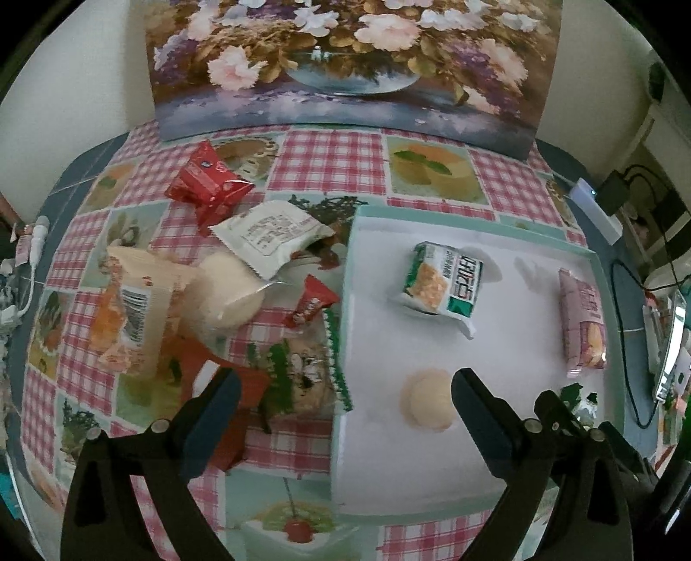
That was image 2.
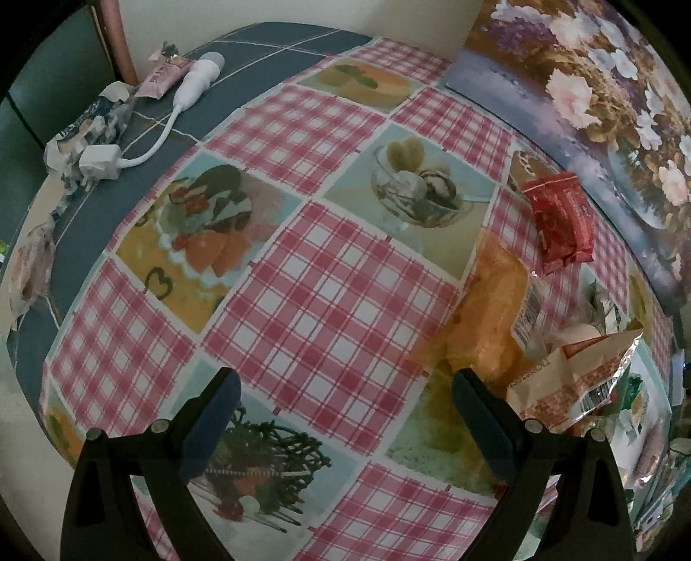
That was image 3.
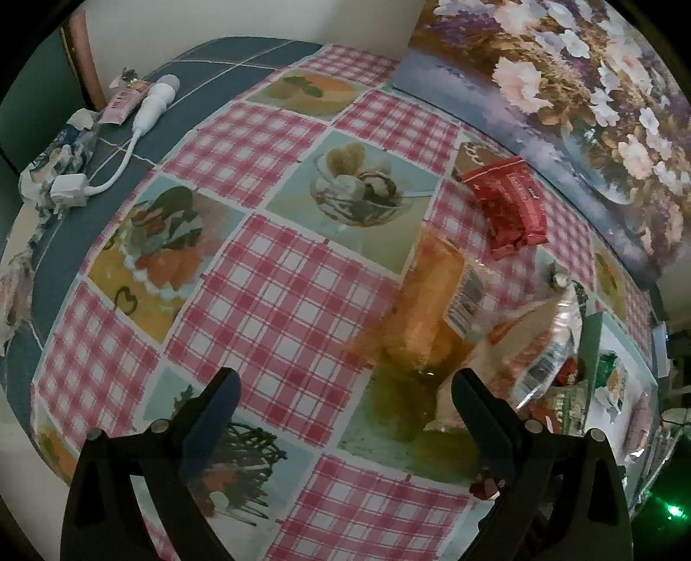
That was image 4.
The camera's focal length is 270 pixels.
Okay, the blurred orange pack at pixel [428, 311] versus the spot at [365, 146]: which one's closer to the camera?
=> blurred orange pack at pixel [428, 311]
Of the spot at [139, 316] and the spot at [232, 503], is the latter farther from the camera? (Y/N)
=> N
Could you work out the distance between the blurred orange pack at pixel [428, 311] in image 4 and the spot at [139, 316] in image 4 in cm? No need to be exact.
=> 19
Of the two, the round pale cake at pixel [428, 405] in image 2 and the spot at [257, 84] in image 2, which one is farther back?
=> spot at [257, 84] in image 2
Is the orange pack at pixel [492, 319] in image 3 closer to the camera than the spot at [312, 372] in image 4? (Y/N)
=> Y
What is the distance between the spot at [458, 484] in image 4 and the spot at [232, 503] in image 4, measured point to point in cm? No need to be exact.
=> 16
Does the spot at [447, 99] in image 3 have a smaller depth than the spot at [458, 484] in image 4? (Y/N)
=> N
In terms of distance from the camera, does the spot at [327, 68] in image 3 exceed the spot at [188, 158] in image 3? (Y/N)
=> Y
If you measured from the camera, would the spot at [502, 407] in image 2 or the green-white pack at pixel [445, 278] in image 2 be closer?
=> spot at [502, 407] in image 2
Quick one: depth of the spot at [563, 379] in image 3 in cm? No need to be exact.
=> 10
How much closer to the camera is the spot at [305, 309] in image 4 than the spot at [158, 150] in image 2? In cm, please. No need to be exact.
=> 13
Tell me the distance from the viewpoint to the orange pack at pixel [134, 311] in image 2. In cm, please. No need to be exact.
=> 12
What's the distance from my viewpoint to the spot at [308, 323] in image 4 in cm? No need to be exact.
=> 17
